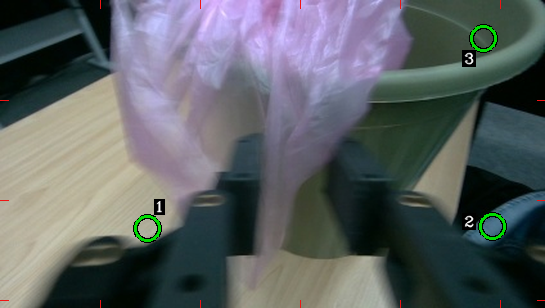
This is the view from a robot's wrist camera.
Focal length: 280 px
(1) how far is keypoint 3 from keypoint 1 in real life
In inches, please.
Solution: 13.0 inches
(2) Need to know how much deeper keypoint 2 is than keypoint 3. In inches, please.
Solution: 5.5 inches
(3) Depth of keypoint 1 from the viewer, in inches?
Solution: 11.3 inches
